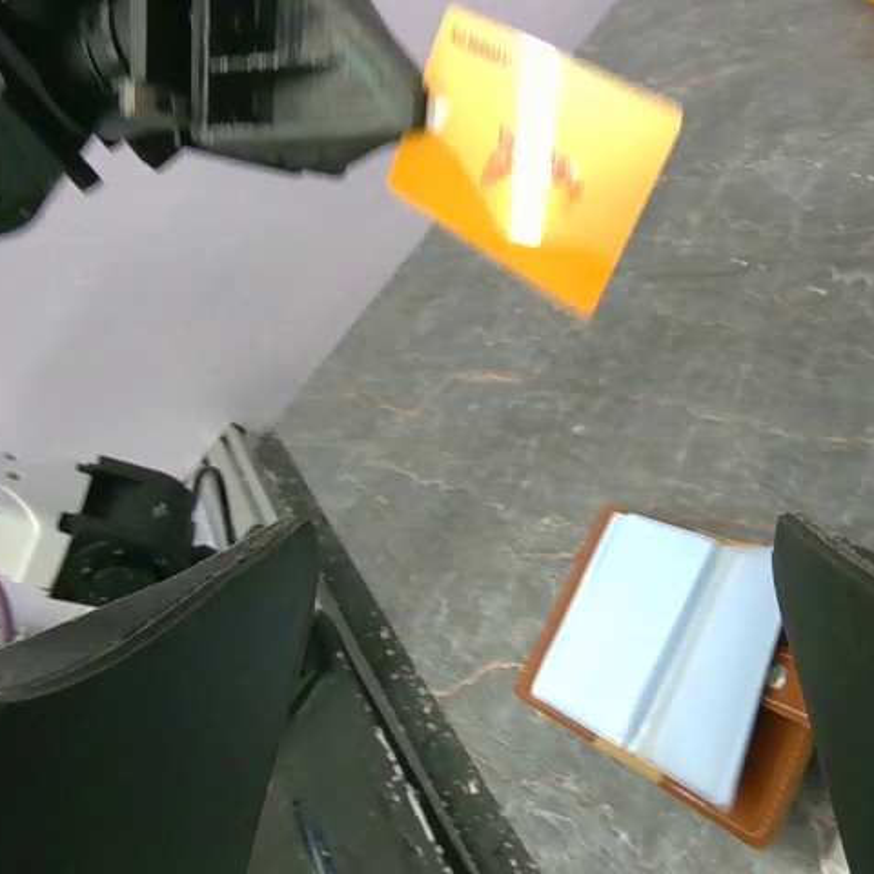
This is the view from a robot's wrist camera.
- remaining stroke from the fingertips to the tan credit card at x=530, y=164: 0.106 metres.
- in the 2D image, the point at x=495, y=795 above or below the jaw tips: Below.
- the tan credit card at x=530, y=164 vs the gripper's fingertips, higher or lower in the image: Higher.
